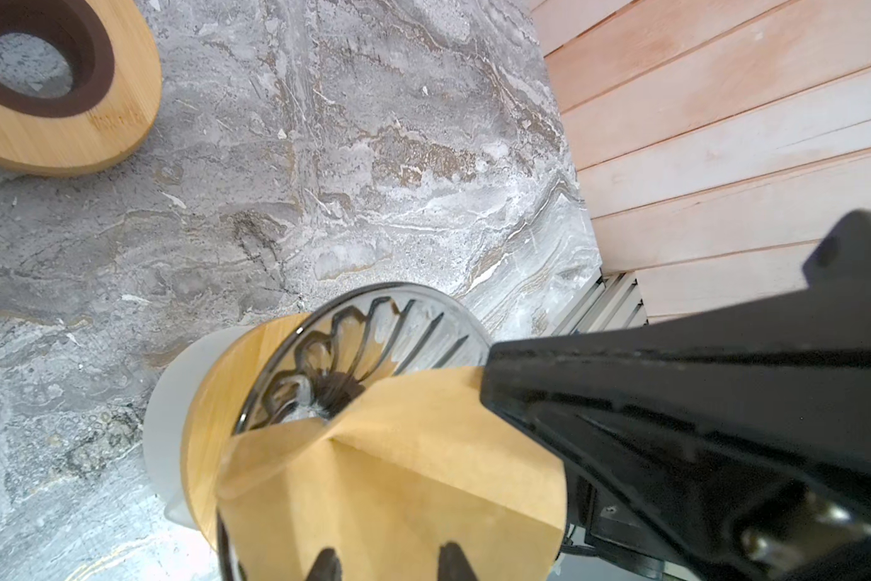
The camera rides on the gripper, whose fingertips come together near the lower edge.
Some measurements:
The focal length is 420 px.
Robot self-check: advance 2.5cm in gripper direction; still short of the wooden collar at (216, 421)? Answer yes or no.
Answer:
Yes
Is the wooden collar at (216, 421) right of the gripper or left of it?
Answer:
Left
